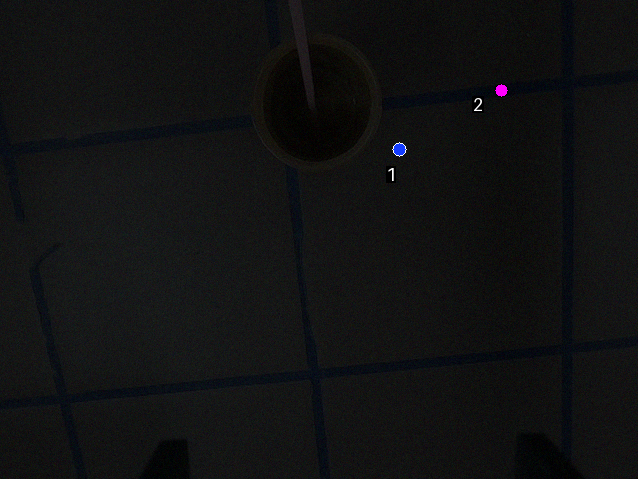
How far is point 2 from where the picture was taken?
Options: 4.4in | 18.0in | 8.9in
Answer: 18.0in
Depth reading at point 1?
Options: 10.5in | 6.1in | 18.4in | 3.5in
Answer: 18.4in
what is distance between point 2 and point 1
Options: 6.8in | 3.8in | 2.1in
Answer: 3.8in
